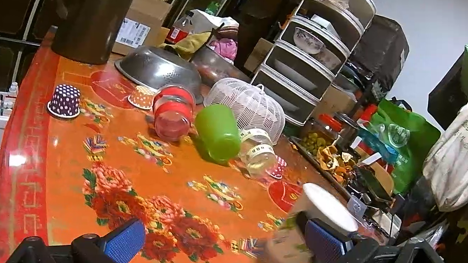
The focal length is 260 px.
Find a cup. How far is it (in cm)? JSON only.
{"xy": [215, 121], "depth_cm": 41.5}
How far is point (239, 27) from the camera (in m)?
1.378
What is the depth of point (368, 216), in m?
0.627
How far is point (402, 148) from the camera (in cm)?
96.1
